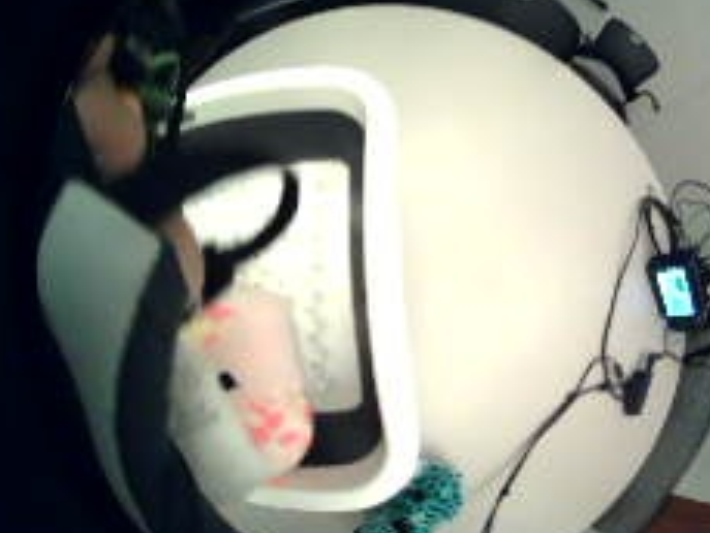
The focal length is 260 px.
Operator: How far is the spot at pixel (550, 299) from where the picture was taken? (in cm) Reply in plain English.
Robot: In camera coordinates, the spot at pixel (550, 299) has a depth of 24.8 centimeters.
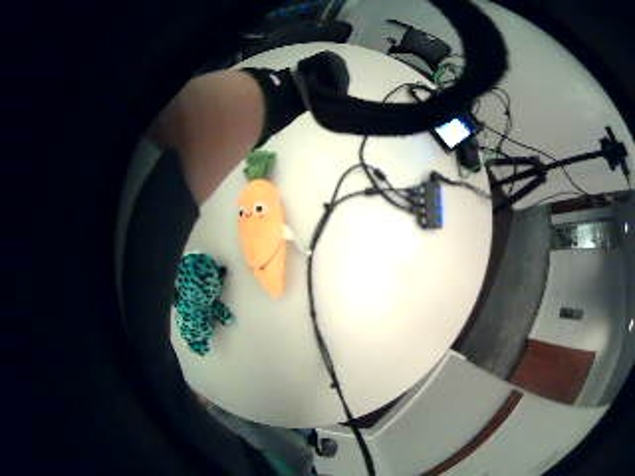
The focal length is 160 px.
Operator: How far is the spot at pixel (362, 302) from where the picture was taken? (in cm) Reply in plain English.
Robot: In camera coordinates, the spot at pixel (362, 302) has a depth of 24.2 centimeters.
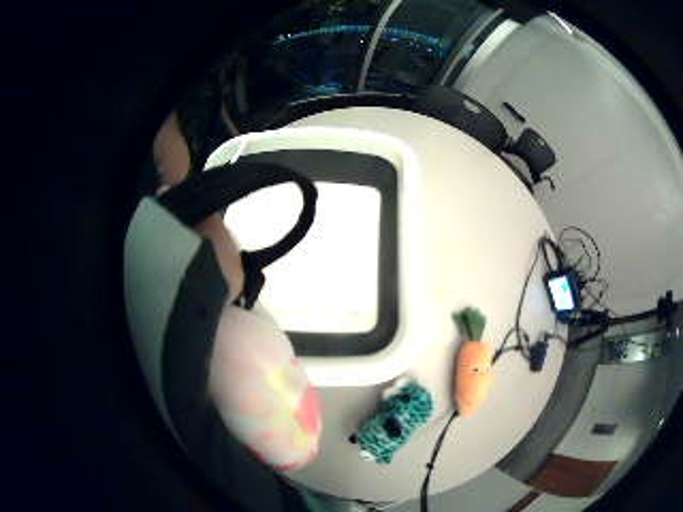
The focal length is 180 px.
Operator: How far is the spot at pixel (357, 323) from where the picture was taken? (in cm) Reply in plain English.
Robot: In camera coordinates, the spot at pixel (357, 323) has a depth of 22.7 centimeters.
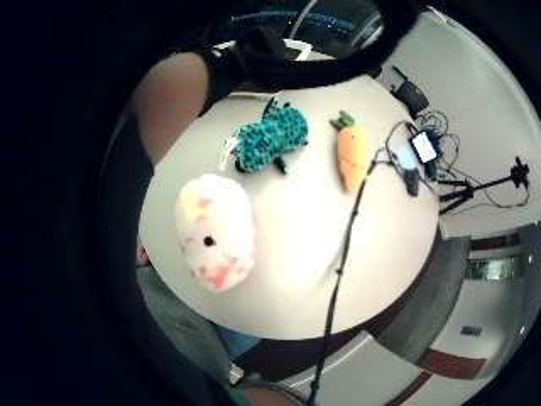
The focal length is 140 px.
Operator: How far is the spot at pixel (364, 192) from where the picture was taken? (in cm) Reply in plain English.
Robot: In camera coordinates, the spot at pixel (364, 192) has a depth of 30.9 centimeters.
